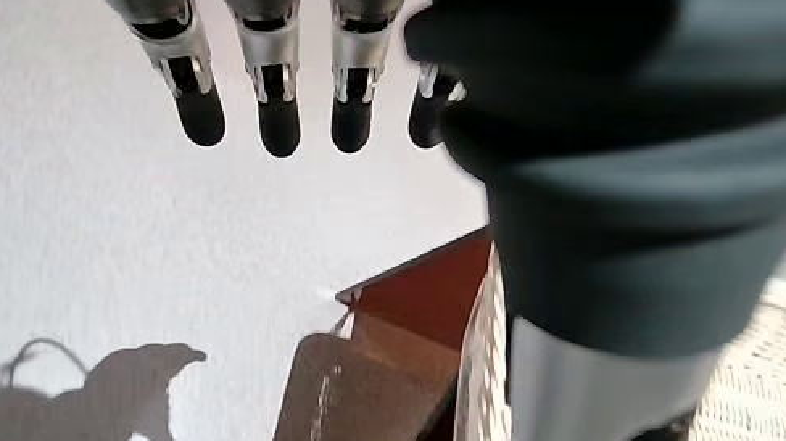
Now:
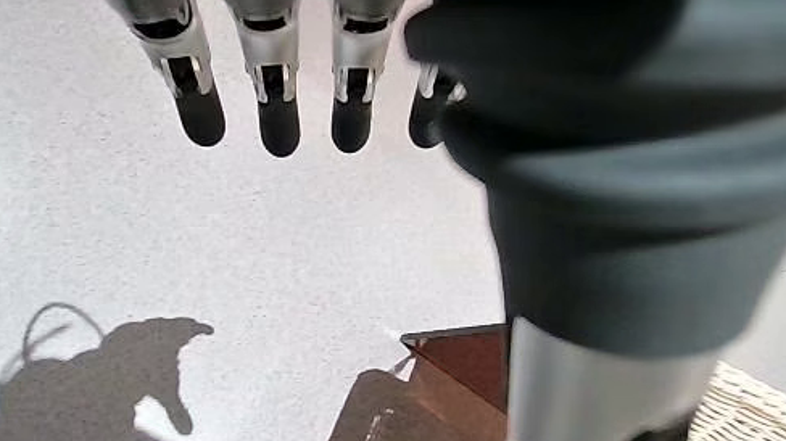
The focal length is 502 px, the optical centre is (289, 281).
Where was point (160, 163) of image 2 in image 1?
[40, 158]
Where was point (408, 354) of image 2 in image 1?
[345, 309]
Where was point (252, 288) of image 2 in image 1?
[168, 273]
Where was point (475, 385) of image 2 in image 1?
[417, 326]
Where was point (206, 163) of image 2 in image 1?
[93, 151]
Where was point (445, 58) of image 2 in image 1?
on the gripper
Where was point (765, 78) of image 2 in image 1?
on the gripper
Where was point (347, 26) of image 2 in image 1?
on the gripper
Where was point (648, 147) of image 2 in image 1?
on the gripper
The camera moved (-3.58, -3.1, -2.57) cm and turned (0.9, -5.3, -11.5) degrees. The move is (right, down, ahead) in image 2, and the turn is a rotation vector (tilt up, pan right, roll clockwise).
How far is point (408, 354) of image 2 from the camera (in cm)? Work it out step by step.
Same point in image 1: (345, 309)
Lens distortion: small
With the camera's turn undone = (345, 309) rotated by (-0.9, 5.3, 11.5) degrees = (385, 333)
Shift in x = 385 - 408 = -23 px
Pixels from centre = 385 - 289 = 96 px
Depth = (focal length · move right - pixels from centre · move ahead) / shift = (502 · (-3.58) - 96 · (-2.57)) / (-23) = (-1797.16 - (-246.72)) / (-23) = -1550.44 / (-23) = 67.4 cm
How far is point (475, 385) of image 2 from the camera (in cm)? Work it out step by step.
Same point in image 1: (417, 326)
Lens distortion: small
With the camera's turn undone = (417, 326) rotated by (-0.9, 5.3, 11.5) degrees = (455, 365)
Shift in x = 455 - 475 = -20 px
Pixels from centre = 455 - 289 = 166 px
Depth = (focal length · move right - pixels from centre · move ahead) / shift = (502 · (-3.58) - 166 · (-2.57)) / (-20) = (-1797.16 - (-426.62)) / (-20) = -1370.54 / (-20) = 68.5 cm
